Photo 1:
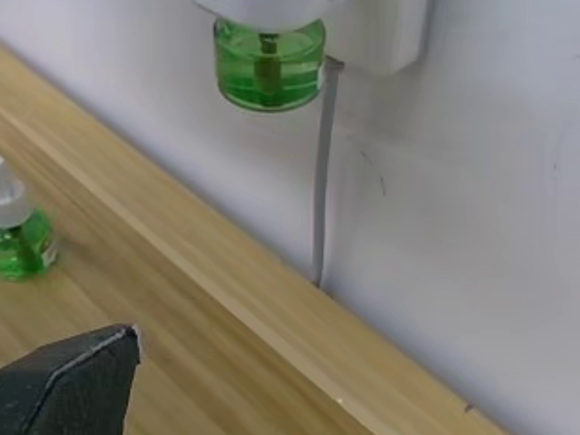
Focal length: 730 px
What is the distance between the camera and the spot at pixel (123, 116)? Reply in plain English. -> That's 61.0 centimeters.
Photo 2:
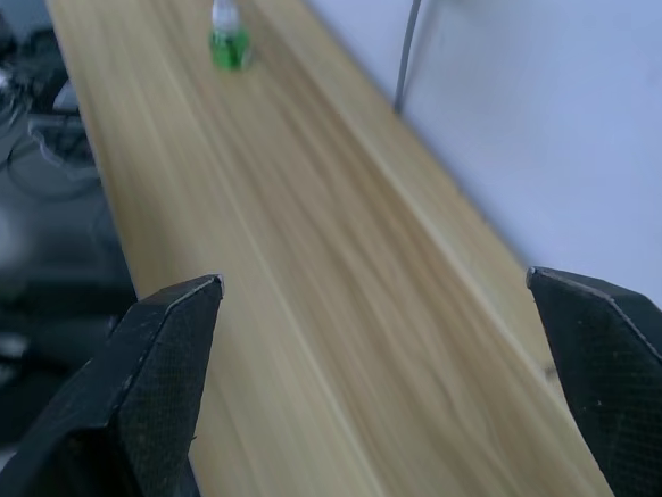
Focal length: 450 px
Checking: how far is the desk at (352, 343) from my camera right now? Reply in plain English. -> It's roughly 36.0 centimeters from the lens.
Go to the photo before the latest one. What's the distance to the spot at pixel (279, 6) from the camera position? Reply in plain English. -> It's 24.0 centimeters away.
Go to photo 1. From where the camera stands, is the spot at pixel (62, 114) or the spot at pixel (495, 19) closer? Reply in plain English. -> The spot at pixel (495, 19), I think.
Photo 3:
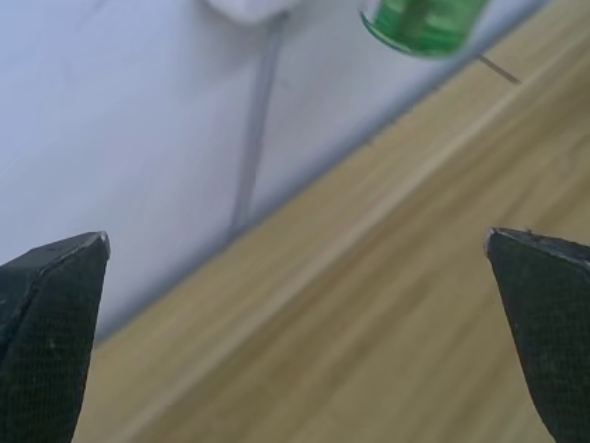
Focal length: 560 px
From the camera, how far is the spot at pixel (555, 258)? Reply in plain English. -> Looks like 8.5 centimeters.
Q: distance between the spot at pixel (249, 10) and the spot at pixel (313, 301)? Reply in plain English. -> The distance is about 21.7 centimeters.
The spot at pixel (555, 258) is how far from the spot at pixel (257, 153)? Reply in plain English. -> It's about 25.2 centimeters.
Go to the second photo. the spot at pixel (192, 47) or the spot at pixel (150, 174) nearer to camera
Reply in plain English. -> The spot at pixel (150, 174), it seems.
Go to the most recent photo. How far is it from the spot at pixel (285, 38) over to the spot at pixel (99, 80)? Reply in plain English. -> Just about 10.5 centimeters.
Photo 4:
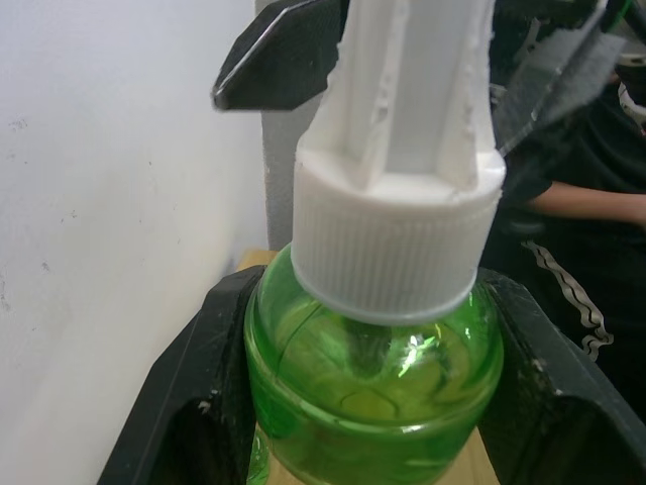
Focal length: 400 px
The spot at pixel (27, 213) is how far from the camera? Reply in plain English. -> I'd estimate 20.8 centimeters.
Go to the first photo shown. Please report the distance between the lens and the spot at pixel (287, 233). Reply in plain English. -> Its depth is about 50.5 centimeters.
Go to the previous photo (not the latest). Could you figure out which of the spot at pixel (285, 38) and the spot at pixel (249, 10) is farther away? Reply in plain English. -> Looks like the spot at pixel (285, 38).
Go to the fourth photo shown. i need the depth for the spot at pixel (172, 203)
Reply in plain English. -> Looks like 36.1 centimeters.
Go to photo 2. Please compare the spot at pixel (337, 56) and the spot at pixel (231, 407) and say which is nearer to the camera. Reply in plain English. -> The nearer one is the spot at pixel (231, 407).
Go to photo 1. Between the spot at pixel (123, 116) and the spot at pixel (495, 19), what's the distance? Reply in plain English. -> Close to 38.7 centimeters.
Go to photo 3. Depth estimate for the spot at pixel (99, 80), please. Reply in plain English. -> That's 19.8 centimeters.
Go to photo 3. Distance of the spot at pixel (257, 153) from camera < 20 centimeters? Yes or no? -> no
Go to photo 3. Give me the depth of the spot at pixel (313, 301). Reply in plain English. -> Somewhere near 37.7 centimeters.
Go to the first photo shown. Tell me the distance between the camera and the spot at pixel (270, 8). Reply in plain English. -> 23.9 centimeters or so.
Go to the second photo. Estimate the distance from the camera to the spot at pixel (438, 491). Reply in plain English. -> 30.4 centimeters.
